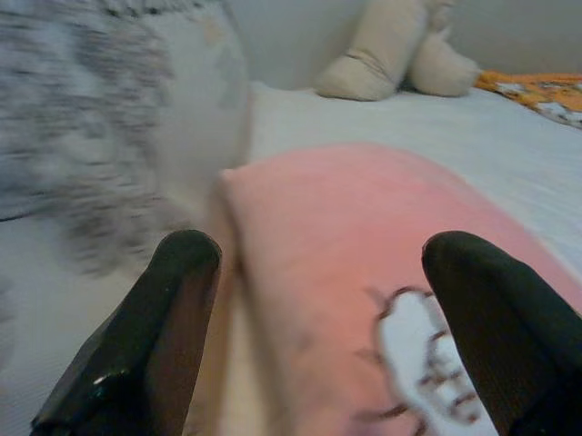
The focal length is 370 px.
Pick the farther one: point (128, 297) or the pillow at (365, 235). Tell me briefly.

Of the two, point (128, 297) and the pillow at (365, 235), the farther is the pillow at (365, 235).

need distance point (399, 407) to the pillow at (365, 235)
Tell me briefly.

Point (399, 407) and the pillow at (365, 235) sit about 12.2 cm from each other.

What's the depth to point (439, 251)? Tell me briefly.

Looking through the camera, point (439, 251) is about 10.0 cm away.

Checking: how far is point (283, 114) from point (66, 242)? Tell me briefly.

The distance from point (283, 114) to point (66, 242) is 76.4 cm.

Check which of point (399, 407) and point (531, 282) is farther from the camera. Tell me briefly.

For point (399, 407) versus point (531, 282), the deeper object is point (399, 407).

